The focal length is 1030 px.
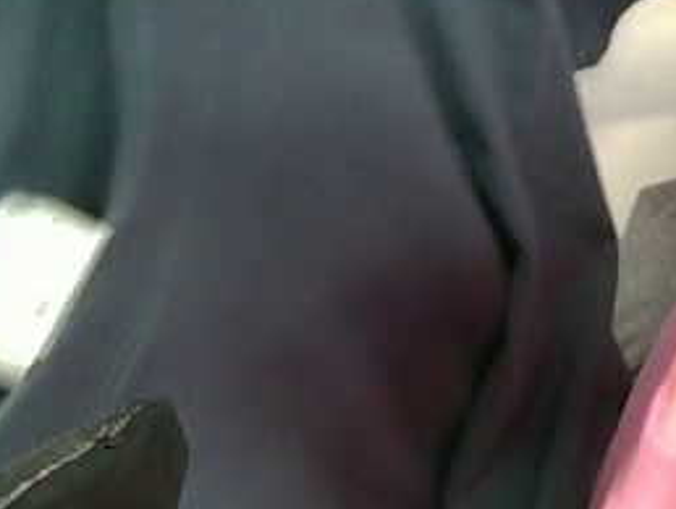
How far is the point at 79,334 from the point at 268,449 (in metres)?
0.074

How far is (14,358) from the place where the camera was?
18.3cm

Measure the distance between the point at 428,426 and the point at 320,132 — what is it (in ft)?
0.453

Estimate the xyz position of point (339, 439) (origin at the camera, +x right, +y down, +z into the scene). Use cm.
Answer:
(0.1, 5.0, 28.0)

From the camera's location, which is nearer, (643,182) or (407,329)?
(407,329)

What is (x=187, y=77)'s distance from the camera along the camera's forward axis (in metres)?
0.196

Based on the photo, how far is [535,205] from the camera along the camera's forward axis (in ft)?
1.104

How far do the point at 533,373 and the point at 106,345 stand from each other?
0.713 feet

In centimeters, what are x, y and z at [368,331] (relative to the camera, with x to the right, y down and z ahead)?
(0.9, 2.1, 27.9)

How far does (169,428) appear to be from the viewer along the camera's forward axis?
153mm

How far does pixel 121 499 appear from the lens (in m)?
0.133

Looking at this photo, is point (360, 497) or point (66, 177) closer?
point (66, 177)

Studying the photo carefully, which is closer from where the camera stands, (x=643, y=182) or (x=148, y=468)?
(x=148, y=468)

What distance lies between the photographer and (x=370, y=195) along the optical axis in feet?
0.854

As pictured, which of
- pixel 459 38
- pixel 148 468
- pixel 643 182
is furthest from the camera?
pixel 643 182

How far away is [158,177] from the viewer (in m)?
0.195

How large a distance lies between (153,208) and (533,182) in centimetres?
16.8

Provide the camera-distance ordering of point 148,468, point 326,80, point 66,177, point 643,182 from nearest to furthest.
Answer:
point 148,468, point 66,177, point 326,80, point 643,182

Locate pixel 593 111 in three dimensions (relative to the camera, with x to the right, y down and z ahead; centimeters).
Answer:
(13.9, -7.8, 55.1)

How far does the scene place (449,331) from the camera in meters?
0.324

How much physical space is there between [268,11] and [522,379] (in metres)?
0.202

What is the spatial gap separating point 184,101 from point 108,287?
0.120 ft

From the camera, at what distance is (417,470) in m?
0.345
